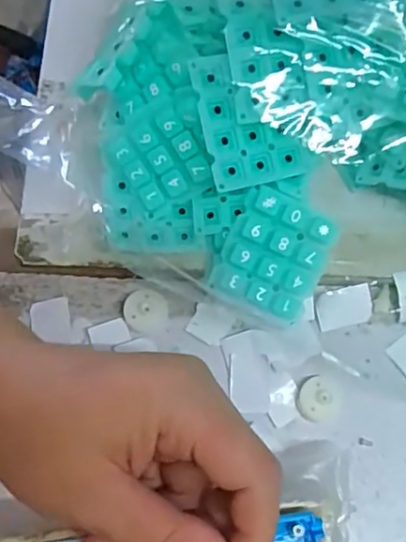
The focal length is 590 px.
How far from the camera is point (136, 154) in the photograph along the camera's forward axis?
0.295m

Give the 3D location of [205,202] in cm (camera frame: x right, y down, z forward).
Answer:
(0.2, -3.4, 30.3)

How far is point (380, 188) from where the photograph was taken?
323 millimetres

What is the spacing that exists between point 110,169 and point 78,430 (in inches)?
5.85

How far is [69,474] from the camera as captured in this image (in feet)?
0.645

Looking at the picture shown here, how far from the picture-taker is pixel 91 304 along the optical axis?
319 millimetres

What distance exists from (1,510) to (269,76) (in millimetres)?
242

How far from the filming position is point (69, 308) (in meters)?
0.319

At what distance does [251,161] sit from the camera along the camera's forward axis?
28.5cm

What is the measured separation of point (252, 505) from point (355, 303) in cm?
14.3

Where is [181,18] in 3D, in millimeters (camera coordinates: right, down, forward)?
(-9, -116, 283)

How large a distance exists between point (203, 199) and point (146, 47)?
76 millimetres

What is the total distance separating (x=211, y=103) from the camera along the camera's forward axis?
278mm

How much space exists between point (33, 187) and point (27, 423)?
0.153 meters

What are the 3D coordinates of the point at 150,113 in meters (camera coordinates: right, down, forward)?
(-0.025, -0.074, 0.290)

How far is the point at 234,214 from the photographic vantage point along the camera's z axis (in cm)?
30.0

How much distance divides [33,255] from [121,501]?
159 millimetres

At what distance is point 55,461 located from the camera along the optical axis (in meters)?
0.199
